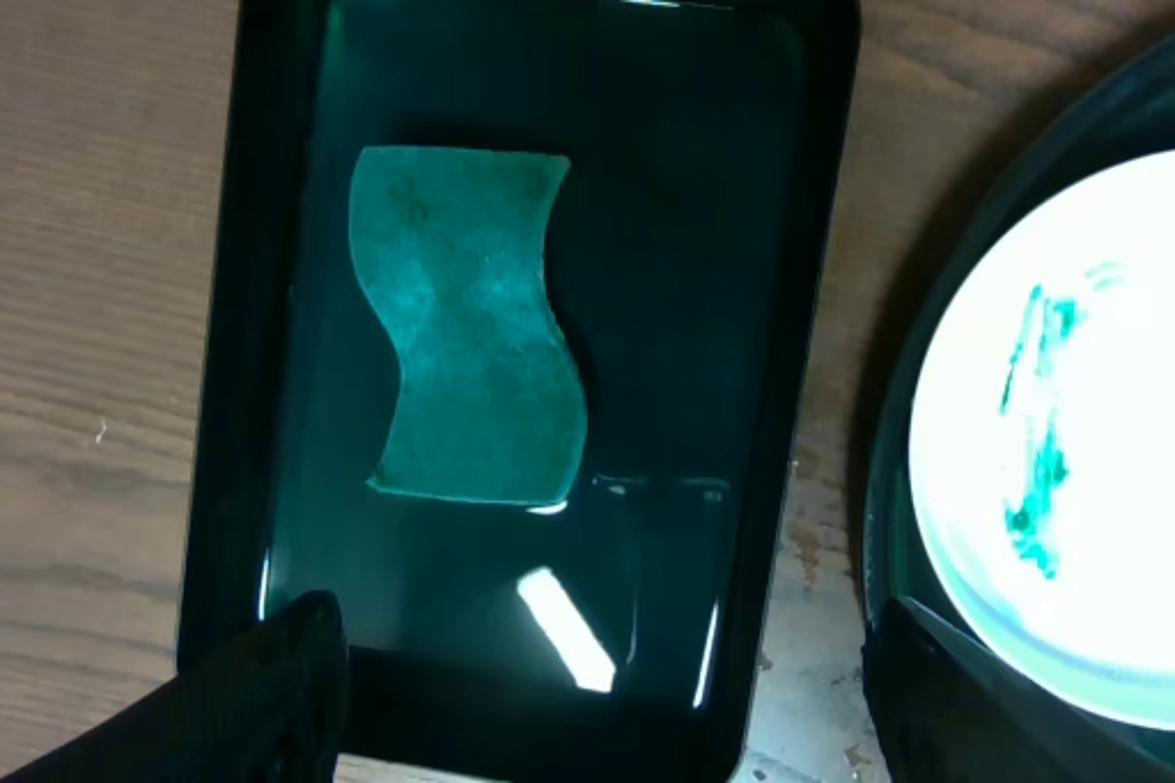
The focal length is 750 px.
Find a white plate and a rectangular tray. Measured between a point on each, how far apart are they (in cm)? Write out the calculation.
White plate: pixel (1153, 462), depth: about 25.4 cm
Rectangular tray: pixel (696, 301), depth: about 26.5 cm
Difference across the image: about 16.6 cm
Depth difference = 26.5 - 25.4 = 1.1 cm
Total distance = sqrt(difference across the image^2 + depth difference^2) = sqrt(16.6^2 + 1.1^2) = 16.6 cm
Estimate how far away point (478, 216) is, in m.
0.24
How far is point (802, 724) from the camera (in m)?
0.27
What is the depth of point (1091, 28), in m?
0.26
